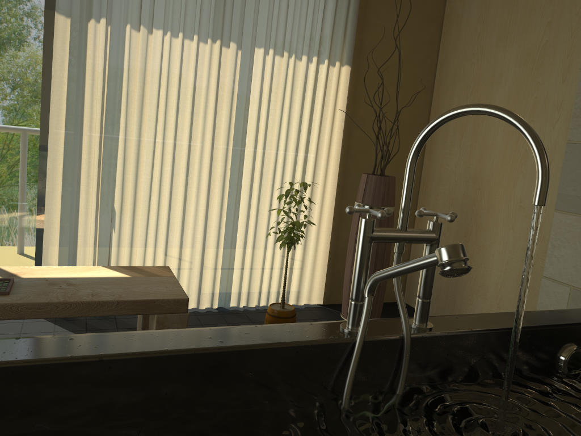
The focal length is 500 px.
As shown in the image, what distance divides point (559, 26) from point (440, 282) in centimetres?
170

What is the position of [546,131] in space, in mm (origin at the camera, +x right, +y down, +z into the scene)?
(1377, -424, 2704)

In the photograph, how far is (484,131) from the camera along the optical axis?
3112 millimetres

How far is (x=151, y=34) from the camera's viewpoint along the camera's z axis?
2.75 meters

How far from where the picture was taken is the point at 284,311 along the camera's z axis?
257 cm

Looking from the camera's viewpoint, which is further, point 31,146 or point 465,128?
point 465,128

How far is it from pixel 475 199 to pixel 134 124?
210 cm

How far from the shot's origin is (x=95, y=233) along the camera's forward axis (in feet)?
9.22

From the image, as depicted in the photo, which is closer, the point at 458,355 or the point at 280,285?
the point at 458,355

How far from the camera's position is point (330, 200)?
3.37 m

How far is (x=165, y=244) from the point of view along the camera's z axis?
299 cm

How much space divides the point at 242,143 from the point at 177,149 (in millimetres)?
395

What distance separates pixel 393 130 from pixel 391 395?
8.97ft

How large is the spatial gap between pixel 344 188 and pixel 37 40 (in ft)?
6.67

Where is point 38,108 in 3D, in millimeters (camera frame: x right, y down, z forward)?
(-1398, -563, 2789)

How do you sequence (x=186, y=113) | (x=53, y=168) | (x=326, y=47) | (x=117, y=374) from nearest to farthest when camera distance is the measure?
1. (x=117, y=374)
2. (x=53, y=168)
3. (x=186, y=113)
4. (x=326, y=47)

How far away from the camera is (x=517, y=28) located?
9.55ft

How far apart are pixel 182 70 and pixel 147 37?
25cm

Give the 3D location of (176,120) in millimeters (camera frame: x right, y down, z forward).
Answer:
(-657, -518, 2891)

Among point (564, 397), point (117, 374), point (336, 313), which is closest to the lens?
point (117, 374)

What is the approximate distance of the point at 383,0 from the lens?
3.31 meters

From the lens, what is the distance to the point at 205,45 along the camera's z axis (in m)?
2.87

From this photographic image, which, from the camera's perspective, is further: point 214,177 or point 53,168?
point 214,177
